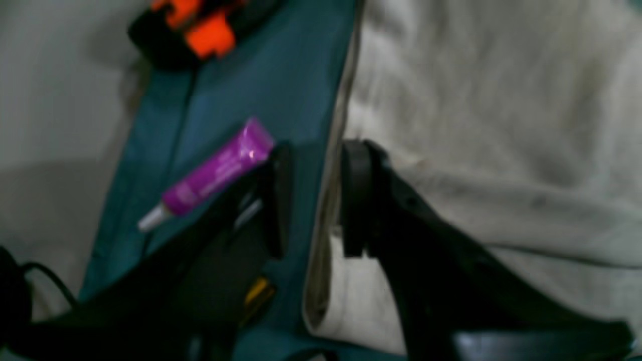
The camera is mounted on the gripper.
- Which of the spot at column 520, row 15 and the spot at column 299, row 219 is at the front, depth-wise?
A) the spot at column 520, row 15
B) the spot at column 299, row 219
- B
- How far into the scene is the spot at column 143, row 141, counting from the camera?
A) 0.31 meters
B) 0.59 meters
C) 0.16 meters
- C
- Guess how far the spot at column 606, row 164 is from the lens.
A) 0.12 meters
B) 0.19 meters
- B
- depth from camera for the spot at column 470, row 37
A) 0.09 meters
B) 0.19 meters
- B
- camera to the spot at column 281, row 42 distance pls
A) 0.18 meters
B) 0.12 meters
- A
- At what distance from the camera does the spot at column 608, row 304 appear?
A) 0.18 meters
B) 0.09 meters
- A
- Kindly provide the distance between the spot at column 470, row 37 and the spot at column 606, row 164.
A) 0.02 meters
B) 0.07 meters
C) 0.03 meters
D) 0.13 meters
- D
